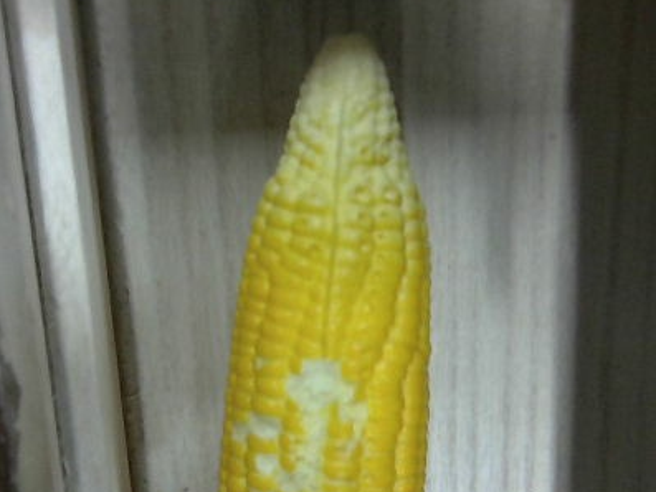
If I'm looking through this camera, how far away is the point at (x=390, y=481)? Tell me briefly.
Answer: 0.163 m from the camera.
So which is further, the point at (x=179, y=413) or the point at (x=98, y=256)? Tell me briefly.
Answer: Looks like the point at (x=179, y=413).
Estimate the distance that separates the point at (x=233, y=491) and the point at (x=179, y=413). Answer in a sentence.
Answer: The distance is about 0.044 m.
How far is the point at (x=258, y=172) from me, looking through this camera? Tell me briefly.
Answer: Close to 0.196 m.
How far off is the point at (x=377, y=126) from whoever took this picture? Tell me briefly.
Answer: Roughly 0.163 m.
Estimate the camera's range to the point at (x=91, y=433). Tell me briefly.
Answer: Around 0.158 m.
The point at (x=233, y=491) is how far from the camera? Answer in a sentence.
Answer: The point at (x=233, y=491) sits about 0.165 m away.
